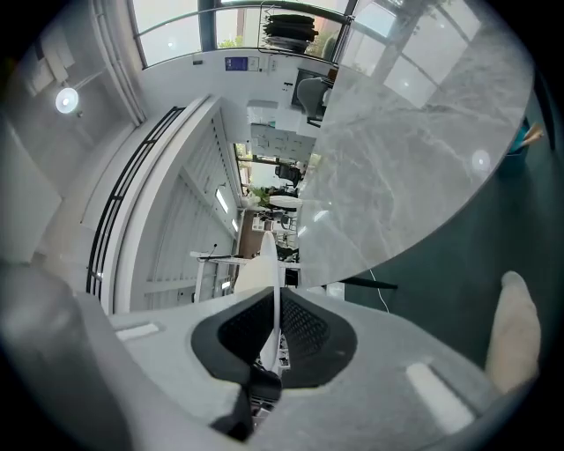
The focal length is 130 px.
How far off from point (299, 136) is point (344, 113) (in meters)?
2.890

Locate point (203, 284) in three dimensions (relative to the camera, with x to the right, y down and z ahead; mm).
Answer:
(-806, 641, 1229)

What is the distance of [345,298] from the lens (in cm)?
124.5

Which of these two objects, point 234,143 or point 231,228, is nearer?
point 234,143

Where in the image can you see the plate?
[264, 255]

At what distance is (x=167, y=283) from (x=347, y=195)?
2746 millimetres

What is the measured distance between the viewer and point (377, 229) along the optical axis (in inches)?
9.19

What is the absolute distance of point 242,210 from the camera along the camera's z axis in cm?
443.8

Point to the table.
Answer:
(414, 142)

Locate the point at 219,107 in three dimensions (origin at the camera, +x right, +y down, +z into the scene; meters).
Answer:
(-1.356, -2.659, 2.310)

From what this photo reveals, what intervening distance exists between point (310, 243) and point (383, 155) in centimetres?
47.4

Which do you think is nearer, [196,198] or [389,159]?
[389,159]

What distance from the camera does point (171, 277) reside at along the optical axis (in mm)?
1986

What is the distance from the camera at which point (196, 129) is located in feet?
5.929

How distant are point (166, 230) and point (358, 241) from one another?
8.603ft

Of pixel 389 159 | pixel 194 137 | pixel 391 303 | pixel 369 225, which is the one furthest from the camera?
pixel 194 137

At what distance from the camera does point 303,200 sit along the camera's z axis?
0.809 meters

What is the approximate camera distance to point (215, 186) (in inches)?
145.62

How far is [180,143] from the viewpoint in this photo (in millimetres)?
1577
